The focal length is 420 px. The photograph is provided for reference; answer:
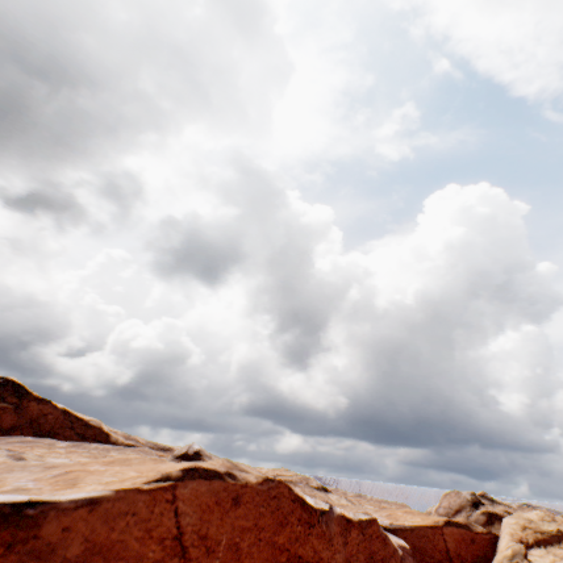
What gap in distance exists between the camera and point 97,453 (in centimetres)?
3877

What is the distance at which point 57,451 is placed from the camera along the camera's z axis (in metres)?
37.4

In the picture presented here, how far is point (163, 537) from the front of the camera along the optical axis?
1302 cm

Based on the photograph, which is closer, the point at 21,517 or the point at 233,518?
the point at 21,517

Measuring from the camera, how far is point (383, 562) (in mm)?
23233

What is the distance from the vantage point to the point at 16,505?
10981 mm

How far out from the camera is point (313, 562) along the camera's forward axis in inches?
700

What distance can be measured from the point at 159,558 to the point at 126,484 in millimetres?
2183

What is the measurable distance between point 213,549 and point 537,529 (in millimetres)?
36835

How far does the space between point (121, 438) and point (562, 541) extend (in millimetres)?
51025

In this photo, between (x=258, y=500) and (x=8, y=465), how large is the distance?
35.3 ft

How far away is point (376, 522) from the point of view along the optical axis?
2273 cm

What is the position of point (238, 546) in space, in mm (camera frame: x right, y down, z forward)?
(-1288, 8602, 14761)

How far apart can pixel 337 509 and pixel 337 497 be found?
107 ft

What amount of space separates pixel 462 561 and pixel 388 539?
17084 mm

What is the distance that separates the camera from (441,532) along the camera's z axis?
36.1m

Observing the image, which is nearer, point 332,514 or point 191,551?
point 191,551

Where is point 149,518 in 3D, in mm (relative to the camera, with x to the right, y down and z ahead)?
(-3638, 6629, 12829)

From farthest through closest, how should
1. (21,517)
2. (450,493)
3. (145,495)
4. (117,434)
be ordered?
(117,434), (450,493), (145,495), (21,517)

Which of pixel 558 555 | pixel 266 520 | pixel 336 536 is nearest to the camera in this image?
pixel 266 520

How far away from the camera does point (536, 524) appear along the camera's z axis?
38.3m

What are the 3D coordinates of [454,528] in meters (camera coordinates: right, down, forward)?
(14.92, 20.71, 36.73)

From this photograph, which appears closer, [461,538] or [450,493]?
[461,538]
